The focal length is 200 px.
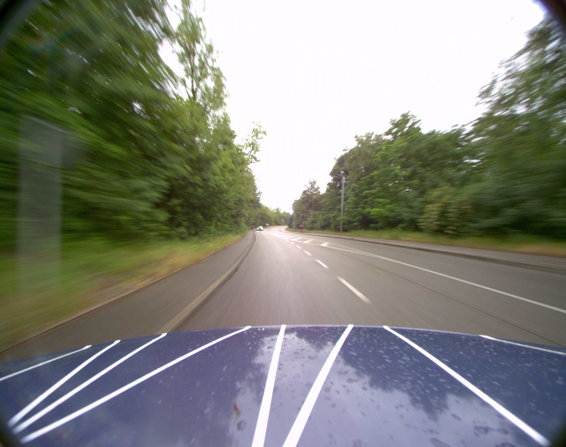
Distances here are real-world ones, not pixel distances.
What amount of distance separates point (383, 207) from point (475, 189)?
8.84 metres

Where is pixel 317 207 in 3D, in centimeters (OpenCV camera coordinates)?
(955, -503, 5614)

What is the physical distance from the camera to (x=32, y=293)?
3.34 metres

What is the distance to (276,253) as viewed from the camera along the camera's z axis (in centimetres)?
1141

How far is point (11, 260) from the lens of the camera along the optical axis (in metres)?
4.43

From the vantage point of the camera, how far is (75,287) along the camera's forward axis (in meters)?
3.78

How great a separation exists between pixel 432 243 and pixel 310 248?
830cm

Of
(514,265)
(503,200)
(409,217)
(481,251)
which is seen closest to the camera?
(514,265)

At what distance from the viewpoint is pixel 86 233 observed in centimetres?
582

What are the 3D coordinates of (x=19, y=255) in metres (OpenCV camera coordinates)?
(-6.12, 0.69, 4.61)

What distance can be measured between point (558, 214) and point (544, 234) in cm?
144

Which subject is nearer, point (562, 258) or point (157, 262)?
point (157, 262)

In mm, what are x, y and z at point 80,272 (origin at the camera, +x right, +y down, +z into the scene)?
(-4529, 1049, 4431)

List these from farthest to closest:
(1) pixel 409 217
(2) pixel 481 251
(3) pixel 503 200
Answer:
(1) pixel 409 217
(3) pixel 503 200
(2) pixel 481 251

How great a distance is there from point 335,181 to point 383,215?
895 inches

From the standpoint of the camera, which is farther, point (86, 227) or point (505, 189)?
point (505, 189)

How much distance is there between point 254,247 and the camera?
14.4 meters

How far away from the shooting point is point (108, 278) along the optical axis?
4.57 m

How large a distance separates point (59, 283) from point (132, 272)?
5.30 ft

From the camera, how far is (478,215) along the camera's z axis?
11940 millimetres

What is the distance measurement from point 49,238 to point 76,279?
303cm

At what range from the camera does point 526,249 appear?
28.6 feet
